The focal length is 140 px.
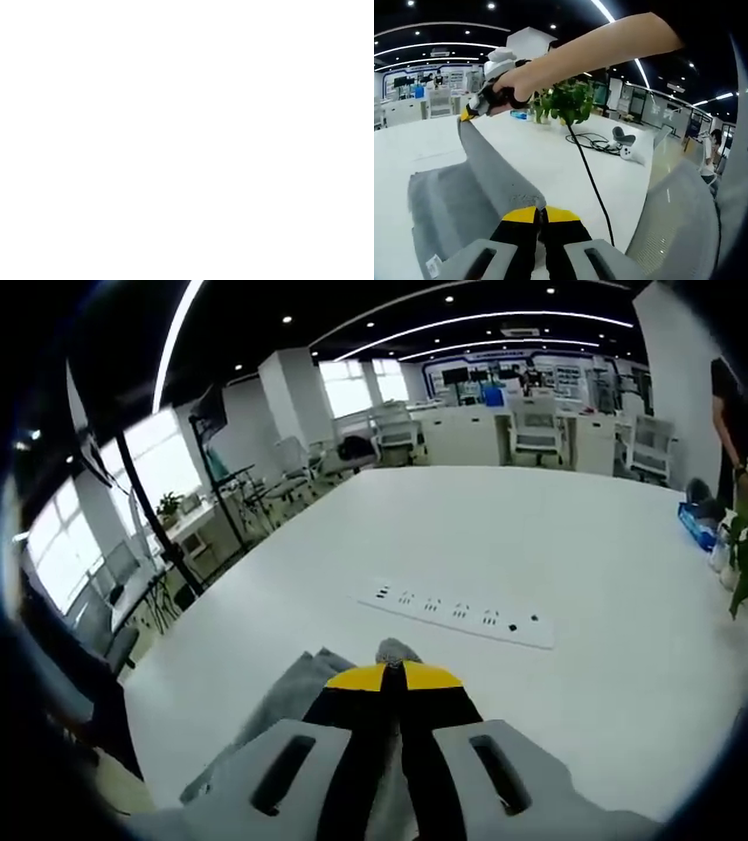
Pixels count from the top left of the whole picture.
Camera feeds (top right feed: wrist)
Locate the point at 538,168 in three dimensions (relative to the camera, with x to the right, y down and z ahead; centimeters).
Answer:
(-7.0, 9.0, 42.6)

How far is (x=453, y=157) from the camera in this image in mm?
368

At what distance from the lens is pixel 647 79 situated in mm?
4779

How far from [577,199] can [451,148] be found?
478mm

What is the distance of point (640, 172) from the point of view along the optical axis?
526 millimetres

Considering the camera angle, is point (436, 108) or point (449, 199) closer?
point (449, 199)

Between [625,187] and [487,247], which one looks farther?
[625,187]

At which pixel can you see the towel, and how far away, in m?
(471, 194), 0.256 m

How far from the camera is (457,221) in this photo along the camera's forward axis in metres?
0.178

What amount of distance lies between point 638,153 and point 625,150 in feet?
0.243

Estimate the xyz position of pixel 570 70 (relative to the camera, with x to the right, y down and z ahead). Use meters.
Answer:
(0.016, -0.107, 0.198)

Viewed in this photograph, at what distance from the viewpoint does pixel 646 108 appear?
5316 millimetres

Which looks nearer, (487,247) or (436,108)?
(487,247)

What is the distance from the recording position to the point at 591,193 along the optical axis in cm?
36.1

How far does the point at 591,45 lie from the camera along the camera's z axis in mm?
165

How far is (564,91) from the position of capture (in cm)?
73.1

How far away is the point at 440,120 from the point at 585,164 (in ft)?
3.066

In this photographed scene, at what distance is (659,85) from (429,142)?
694.5 centimetres
